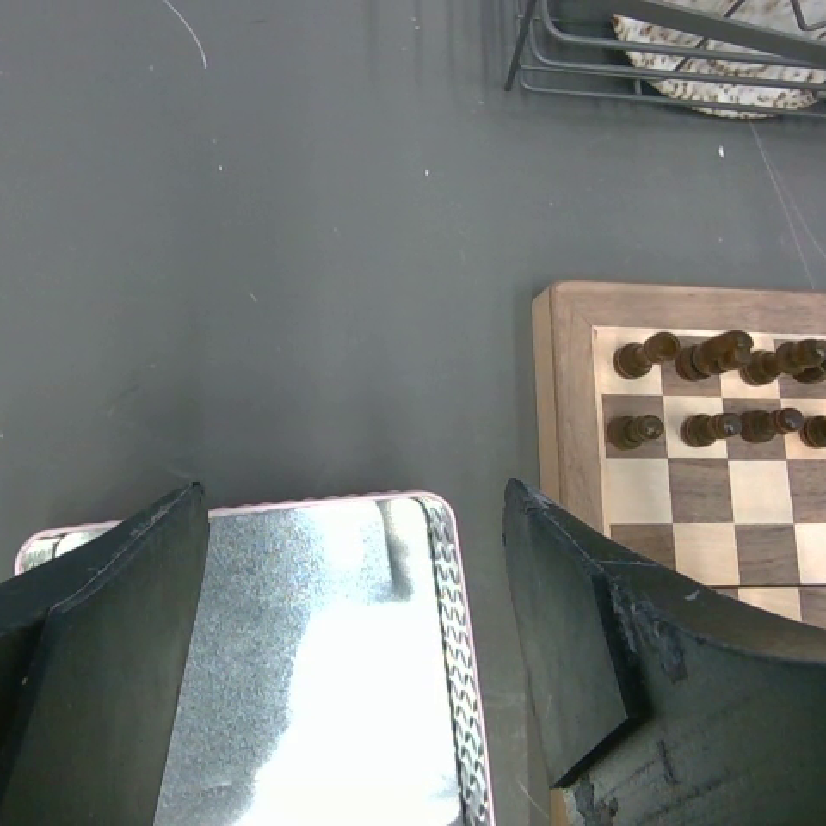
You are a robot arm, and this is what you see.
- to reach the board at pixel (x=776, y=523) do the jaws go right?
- Yes
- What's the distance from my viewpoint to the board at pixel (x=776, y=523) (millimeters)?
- 312 millimeters
